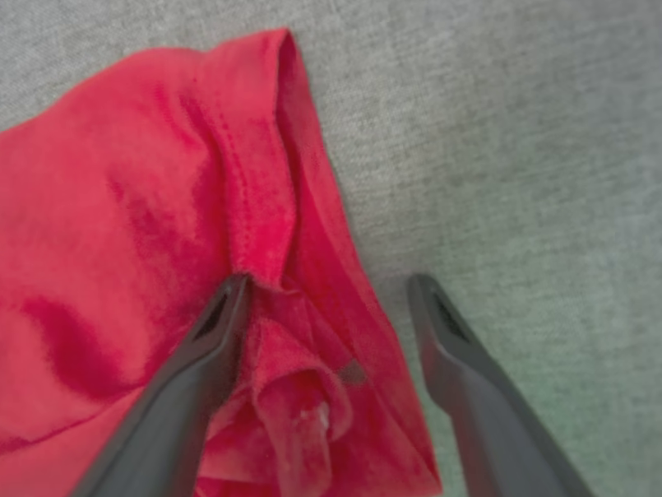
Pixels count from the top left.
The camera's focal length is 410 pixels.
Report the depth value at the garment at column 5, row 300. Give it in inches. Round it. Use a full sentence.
Along the camera's viewing axis, the garment at column 5, row 300 is 4 inches out.
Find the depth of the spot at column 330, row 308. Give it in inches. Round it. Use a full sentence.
In camera coordinates, the spot at column 330, row 308 has a depth of 4 inches.
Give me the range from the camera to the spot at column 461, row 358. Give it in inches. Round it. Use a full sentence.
The depth at the spot at column 461, row 358 is 3 inches.
